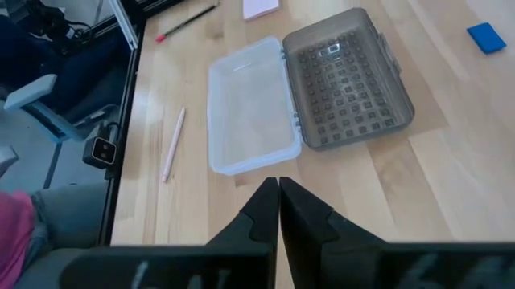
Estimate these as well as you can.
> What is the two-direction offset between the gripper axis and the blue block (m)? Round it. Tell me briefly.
Move the gripper 0.28 m right and 0.06 m up.
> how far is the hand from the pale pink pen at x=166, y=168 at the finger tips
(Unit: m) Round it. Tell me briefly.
Something like 0.37 m.
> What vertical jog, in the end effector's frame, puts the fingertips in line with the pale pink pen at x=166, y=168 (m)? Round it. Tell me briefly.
Move the gripper 0.13 m down.
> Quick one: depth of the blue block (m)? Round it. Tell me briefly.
Maybe 0.33 m.
